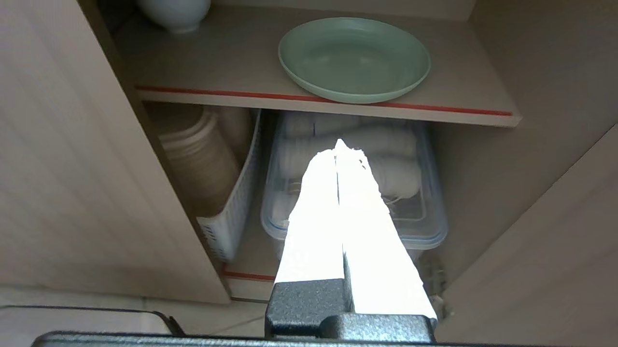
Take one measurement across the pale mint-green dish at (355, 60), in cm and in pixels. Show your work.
Physical size ≈ 20.4 cm
Edge pixels: (280, 60), (430, 60)
Apparent size = 430 - 280 = 150 px
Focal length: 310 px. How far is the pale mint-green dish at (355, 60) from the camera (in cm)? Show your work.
Depth = focal length × physical size / apparent size = 310 × 20.4 / 150 = 42.2 cm
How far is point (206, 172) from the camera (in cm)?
54.0
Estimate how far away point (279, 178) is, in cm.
57.6
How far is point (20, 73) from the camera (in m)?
0.235
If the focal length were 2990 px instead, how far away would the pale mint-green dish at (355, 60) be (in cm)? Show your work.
Depth = focal length × physical size / apparent size = 2990 × 20.4 / 150 = 406.6 cm
